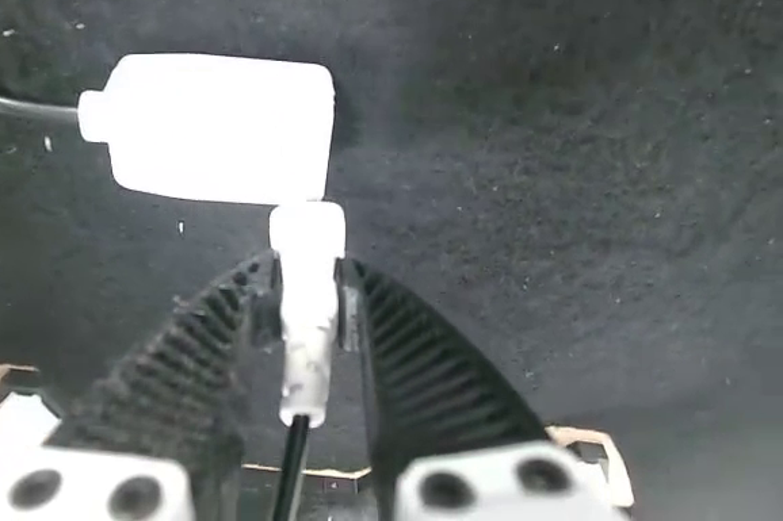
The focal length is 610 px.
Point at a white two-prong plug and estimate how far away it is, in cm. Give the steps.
Position in the image: (308, 313)
Edge pixels: (307, 202), (307, 414)
Size in pixels = 414 − 202 = 212 px
True size ≈ 4.4 cm
Depth = focal length × true size ÷ size in pixels = 610 × 4.4 ÷ 212 = 12.7 cm
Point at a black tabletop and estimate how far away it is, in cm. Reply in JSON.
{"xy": [566, 73], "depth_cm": 14.6}
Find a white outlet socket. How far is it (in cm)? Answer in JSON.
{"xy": [220, 129], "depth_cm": 13.3}
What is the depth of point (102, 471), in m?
0.076
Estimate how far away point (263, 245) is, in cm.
17.8
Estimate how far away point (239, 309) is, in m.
0.112
